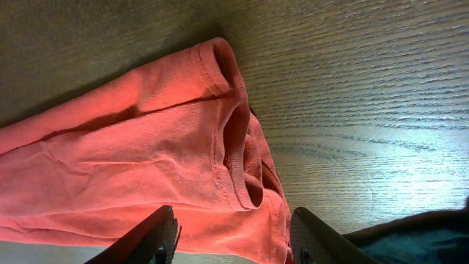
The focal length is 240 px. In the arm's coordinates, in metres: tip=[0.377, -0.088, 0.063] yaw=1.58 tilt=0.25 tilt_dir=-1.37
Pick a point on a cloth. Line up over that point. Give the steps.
Cloth: at (152, 143)
Where the gripper would land: (247, 172)
Offset right in the image ≈ -0.072 m
Offset up in the image ≈ -0.007 m (as if seen from straight overhead; perspective puts the point's pixel above the landing spot)
Image right, in the arm's axes = (cos(yaw), sin(yaw)) = (cos(1.58), sin(1.58)) = (-0.009, 1.000)
Image up, in the arm's axes = (-sin(yaw), cos(yaw)) = (-1.000, -0.009)
Move = offset right × image right + offset up × image up = -0.072 × (-0.009, 1.000) + (-0.007) × (-1.000, -0.009) = (0.008, -0.072) m
Target = tip + move = (0.377, -0.088) + (0.008, -0.072) = (0.385, -0.160) m
Distance to move = √(0.008² + (-0.072)²) = 0.072 m
Lined up before the move (within 0.02 m)? 0.072 ≥ 0.02, so no
